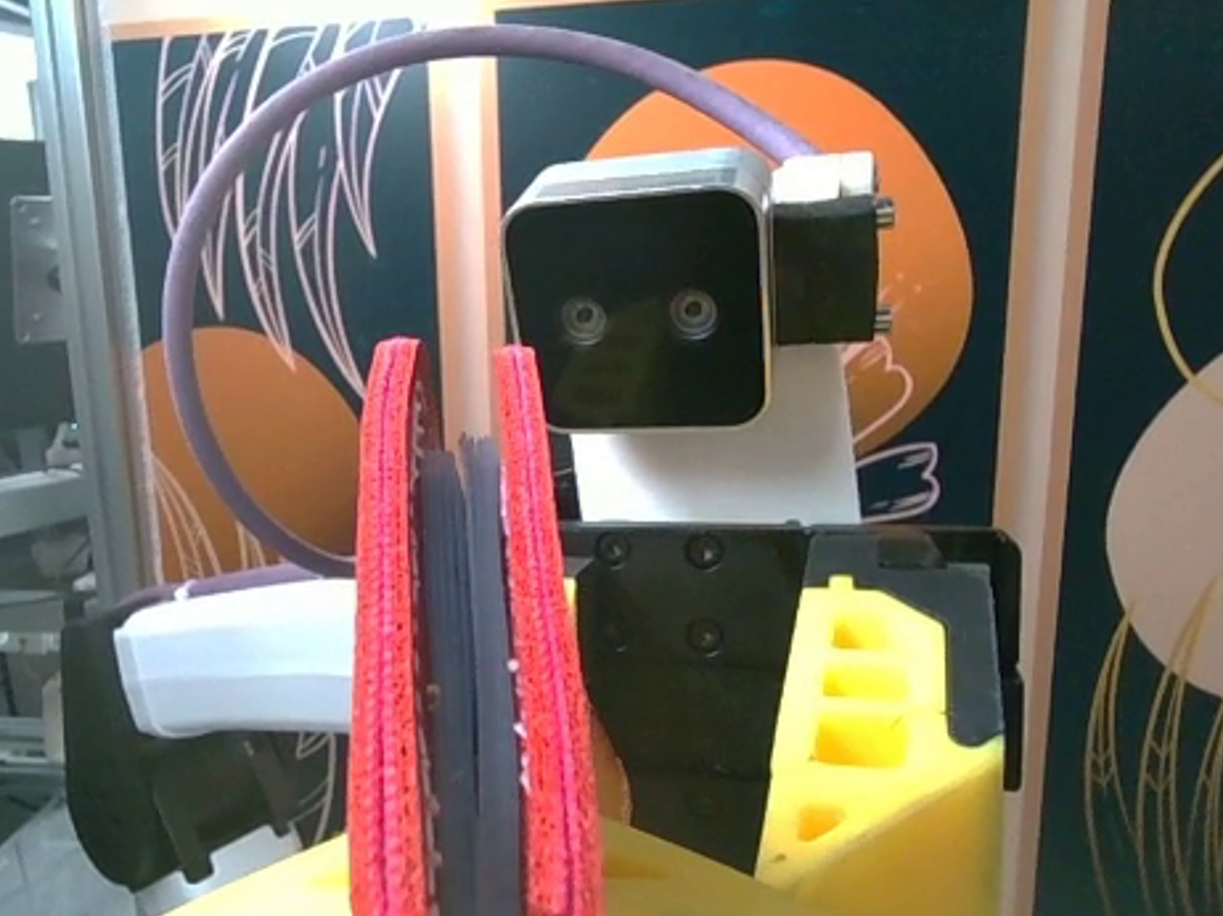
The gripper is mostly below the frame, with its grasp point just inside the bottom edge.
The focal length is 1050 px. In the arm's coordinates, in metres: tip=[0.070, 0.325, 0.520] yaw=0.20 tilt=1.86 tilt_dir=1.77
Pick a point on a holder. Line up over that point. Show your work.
Holder: pixel (393, 721)
Spot straight below the gripper: (480, 878)
Error right in the image ≈ -0.006 m
Error up in the image ≈ -0.021 m, after correcting for the viewing angle (in raw pixels, the point is above the landing spot)
Image right, in the arm's axes = (cos(yaw), sin(yaw)) = (cos(0.20), sin(0.20)) = (0.980, 0.199)
Image up, in the arm's axes = (-sin(yaw), cos(yaw)) = (-0.199, 0.980)
Move = error right * image right + error up * image up = -0.006 * (0.980, 0.199) + (-0.021) * (-0.199, 0.980) = (-0.002, -0.022) m
New position = tip + move = (0.070, 0.325) + (-0.002, -0.022) = (0.068, 0.303) m
Distance to move = sqrt((-0.002)^2 + (-0.022)^2) = 0.022 m
Lined up before moving (within 0.02 m)? 0.022 >= 0.02, so no
